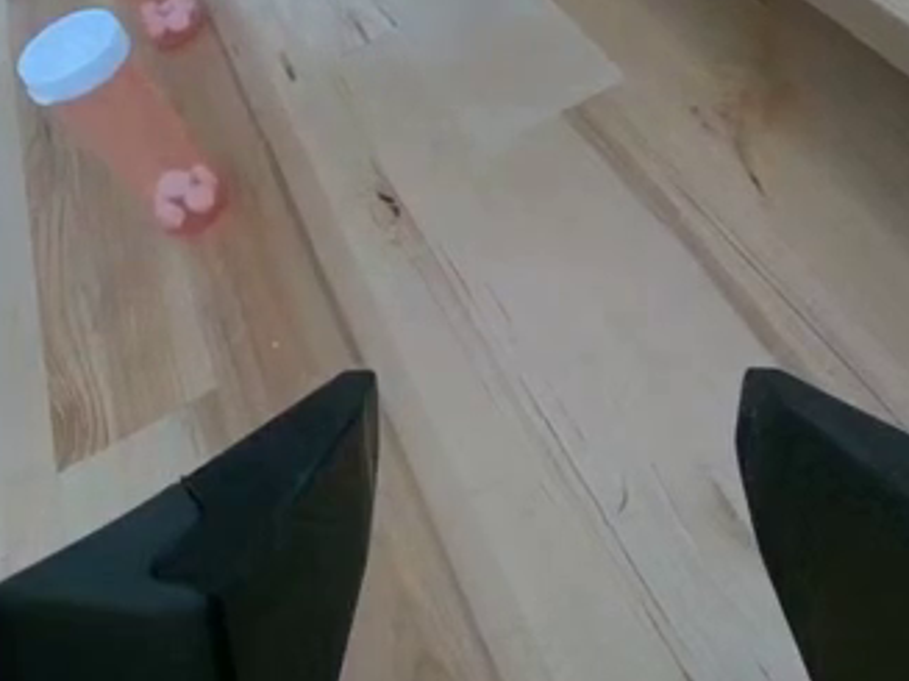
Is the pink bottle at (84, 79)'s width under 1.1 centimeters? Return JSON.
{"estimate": false}

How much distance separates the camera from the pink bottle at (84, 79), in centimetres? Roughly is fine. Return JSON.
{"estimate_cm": 22}

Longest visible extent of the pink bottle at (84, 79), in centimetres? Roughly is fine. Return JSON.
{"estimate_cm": 7}

